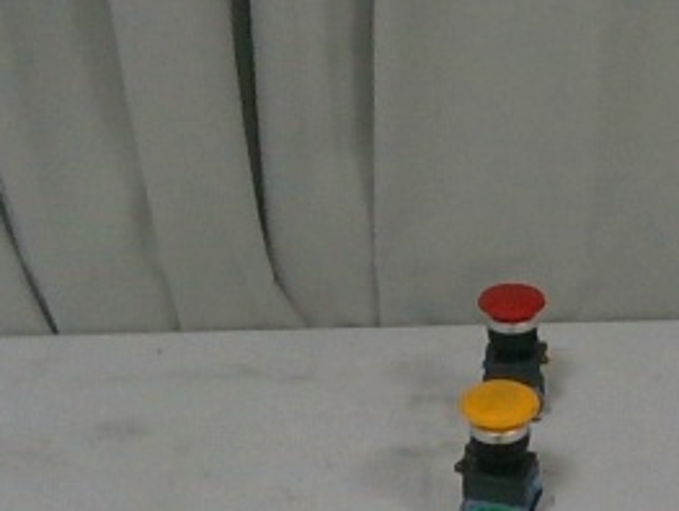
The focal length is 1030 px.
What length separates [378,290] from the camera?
69.5 centimetres

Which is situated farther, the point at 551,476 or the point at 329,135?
the point at 329,135

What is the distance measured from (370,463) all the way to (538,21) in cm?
26.4

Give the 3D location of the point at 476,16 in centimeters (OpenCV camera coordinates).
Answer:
(7.7, -13.2, 58.8)

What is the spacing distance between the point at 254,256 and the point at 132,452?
0.15 m

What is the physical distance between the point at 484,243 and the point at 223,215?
0.17 m

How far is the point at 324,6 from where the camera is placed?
60.1 centimetres

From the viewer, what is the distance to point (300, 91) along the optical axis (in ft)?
2.05

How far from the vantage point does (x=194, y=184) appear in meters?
0.65

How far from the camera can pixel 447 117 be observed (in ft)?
2.03

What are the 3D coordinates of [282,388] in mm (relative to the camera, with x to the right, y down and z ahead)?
(-35, 84, 652)

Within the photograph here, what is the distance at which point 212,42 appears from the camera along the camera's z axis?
61.0 centimetres

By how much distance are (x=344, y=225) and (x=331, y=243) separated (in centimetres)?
1.6

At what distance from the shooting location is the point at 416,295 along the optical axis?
69.3 cm

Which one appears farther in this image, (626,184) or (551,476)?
(626,184)

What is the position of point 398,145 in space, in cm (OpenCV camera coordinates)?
(3.7, -6.5, 63.0)

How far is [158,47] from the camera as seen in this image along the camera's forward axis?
24.11 inches

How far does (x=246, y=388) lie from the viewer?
656 mm

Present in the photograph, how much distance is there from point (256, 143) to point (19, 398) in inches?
8.73

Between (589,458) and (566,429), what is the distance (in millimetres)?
30
